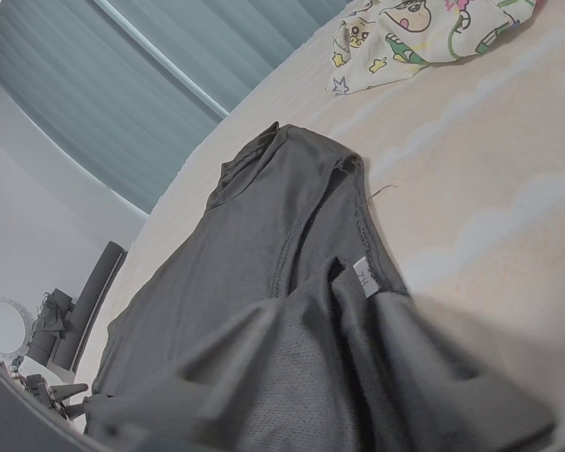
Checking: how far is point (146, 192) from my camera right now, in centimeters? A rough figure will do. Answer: 229 cm from the camera.
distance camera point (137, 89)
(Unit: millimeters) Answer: Roughly 1499 mm.
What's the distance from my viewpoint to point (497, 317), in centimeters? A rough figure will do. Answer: 6 cm or so.
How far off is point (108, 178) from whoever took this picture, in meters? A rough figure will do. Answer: Depth: 2.19 m.
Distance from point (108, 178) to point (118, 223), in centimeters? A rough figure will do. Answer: They're about 45 cm apart.
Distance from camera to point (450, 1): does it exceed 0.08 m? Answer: Yes.
